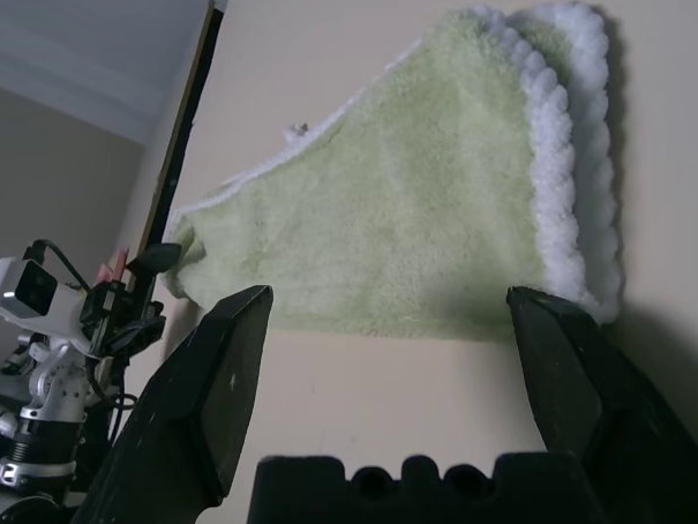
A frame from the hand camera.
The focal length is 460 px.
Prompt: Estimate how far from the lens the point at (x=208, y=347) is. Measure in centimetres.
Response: Approximately 8.9 cm

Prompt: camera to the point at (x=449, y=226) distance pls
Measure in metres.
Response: Approximately 0.154 m

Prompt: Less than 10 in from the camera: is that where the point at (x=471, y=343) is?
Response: Yes

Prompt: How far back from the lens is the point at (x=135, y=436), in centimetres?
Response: Approximately 7.0 cm

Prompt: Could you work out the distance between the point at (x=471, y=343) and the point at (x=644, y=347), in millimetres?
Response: Approximately 50 mm

